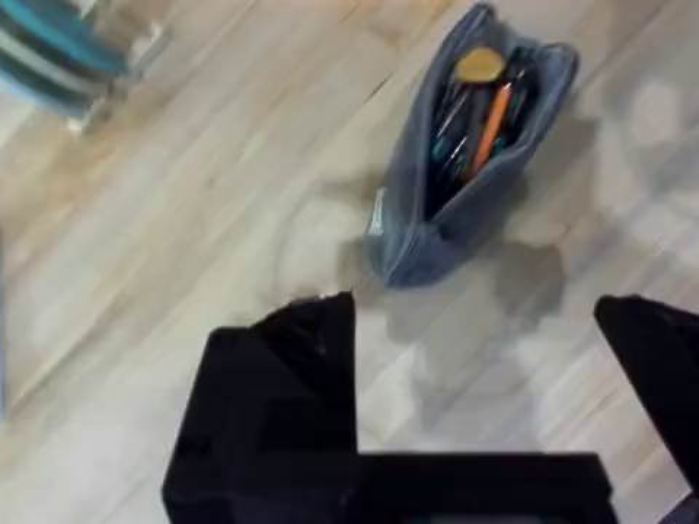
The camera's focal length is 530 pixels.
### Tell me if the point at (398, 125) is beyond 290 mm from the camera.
yes

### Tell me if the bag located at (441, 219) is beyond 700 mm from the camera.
no

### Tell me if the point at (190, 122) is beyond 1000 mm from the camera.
no

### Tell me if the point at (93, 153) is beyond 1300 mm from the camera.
no

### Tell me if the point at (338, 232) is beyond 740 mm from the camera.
no

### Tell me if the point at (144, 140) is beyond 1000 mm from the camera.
no

